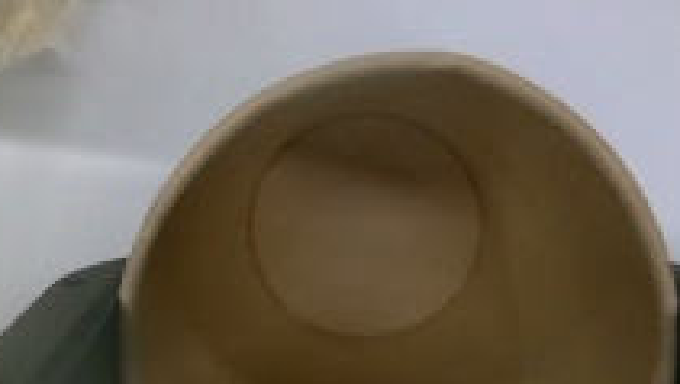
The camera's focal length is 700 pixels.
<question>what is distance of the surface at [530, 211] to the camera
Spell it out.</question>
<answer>Eleven centimetres</answer>
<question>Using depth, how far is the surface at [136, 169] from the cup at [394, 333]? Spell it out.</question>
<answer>Twenty centimetres</answer>
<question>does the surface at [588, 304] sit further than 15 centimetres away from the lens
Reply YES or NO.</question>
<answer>NO</answer>
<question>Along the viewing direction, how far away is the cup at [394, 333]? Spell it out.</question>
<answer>Sixteen centimetres</answer>
